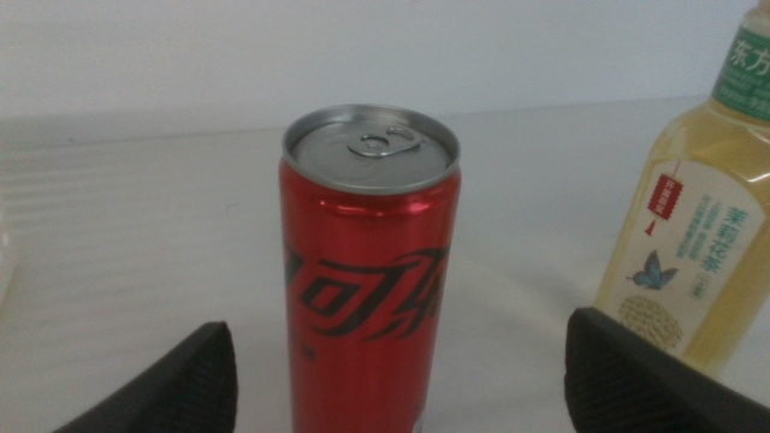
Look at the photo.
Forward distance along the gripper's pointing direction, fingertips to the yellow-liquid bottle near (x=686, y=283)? The fingertips would draw level with the yellow-liquid bottle near (x=686, y=283) after a forward move of 10.6 centimetres.
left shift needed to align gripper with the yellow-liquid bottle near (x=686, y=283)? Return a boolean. False
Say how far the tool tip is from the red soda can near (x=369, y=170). The gap between the jaw tips and the red soda can near (x=369, y=170) is about 6.2 centimetres.
